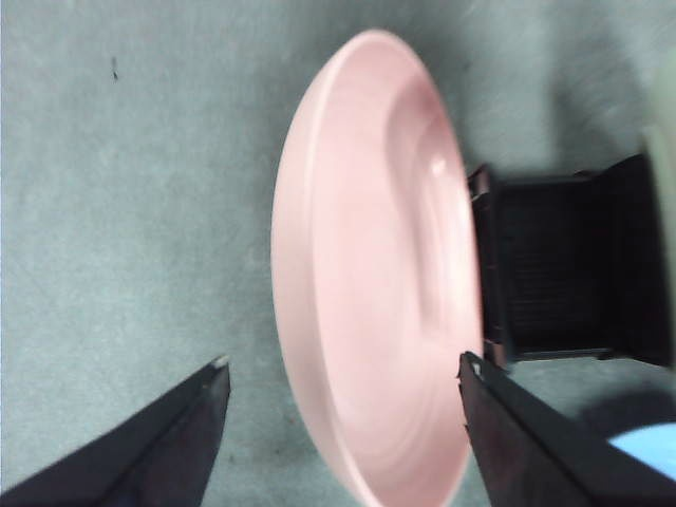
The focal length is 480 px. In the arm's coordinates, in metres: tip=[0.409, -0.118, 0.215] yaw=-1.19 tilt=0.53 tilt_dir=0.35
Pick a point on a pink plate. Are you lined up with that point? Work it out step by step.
Pink plate: pixel (376, 279)
Where the gripper would land: (344, 355)
Gap right in the image ≈ 0.017 m
Gap up in the image ≈ 0.037 m
Image right, in the arm's axes = (cos(yaw), sin(yaw)) = (cos(-1.19), sin(-1.19)) = (0.372, -0.928)
Image up, in the arm's axes = (-sin(yaw), cos(yaw)) = (0.928, 0.372)
Move = gap right × image right + gap up × image up = 0.017 × (0.372, -0.928) + 0.037 × (0.928, 0.372) = (0.041, -0.002) m
New position = tip + move = (0.409, -0.118) + (0.041, -0.002) = (0.450, -0.120) m
Length of the move = √(0.041² + (-0.002)²) = 0.041 m
Lined up (within 0.02 m)? 0.041 ≥ 0.02, so no
